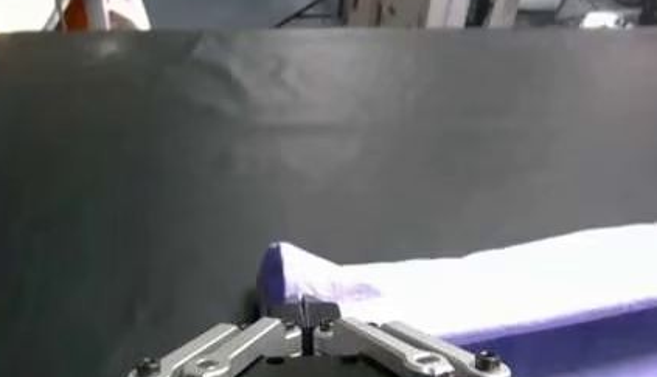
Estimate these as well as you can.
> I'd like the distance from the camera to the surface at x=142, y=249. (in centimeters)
32.0
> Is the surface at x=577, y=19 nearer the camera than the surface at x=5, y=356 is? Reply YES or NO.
NO
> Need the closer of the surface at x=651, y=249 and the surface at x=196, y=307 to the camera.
surface at x=196, y=307
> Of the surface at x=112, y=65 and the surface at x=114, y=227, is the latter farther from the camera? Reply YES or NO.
NO
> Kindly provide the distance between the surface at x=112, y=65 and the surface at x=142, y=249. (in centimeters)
25.3
